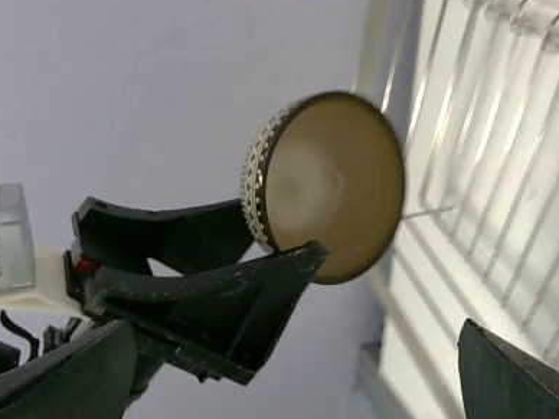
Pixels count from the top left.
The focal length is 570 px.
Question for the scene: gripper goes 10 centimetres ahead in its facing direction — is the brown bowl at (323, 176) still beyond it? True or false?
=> true
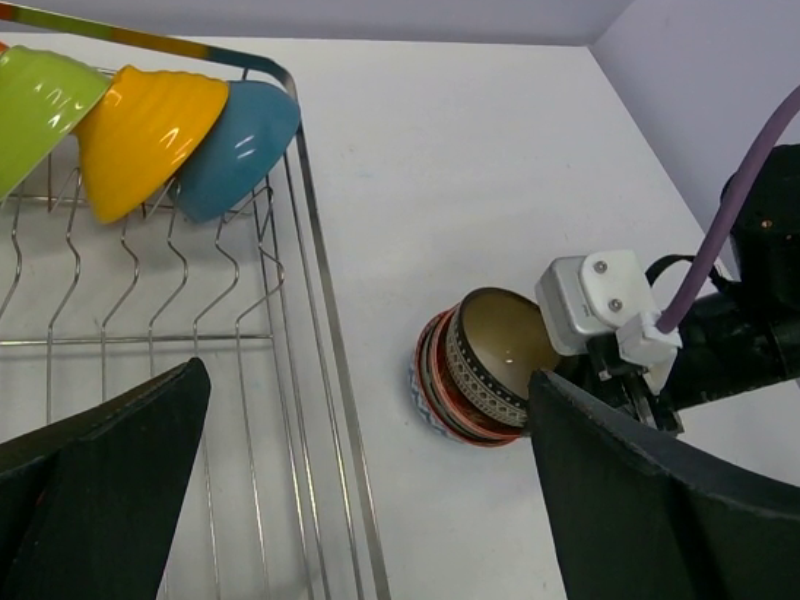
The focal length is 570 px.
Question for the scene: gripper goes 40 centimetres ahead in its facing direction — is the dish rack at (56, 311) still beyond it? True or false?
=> false
